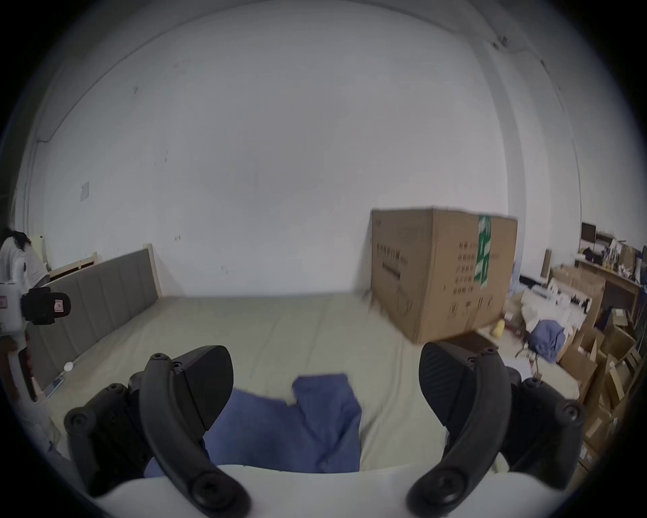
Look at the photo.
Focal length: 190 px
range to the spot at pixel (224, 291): 1142 mm
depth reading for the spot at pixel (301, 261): 1143 mm
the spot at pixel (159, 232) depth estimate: 1014 mm
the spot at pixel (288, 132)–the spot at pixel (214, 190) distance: 562 mm
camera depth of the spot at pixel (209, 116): 875 mm
